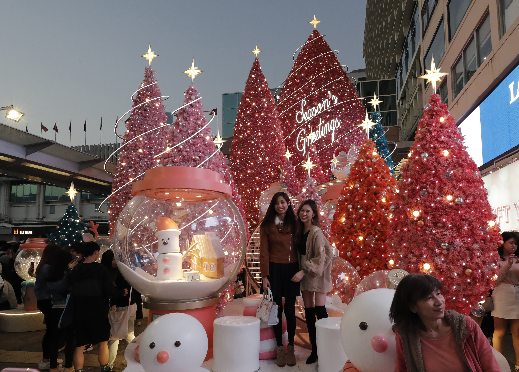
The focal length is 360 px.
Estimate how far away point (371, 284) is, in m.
3.285
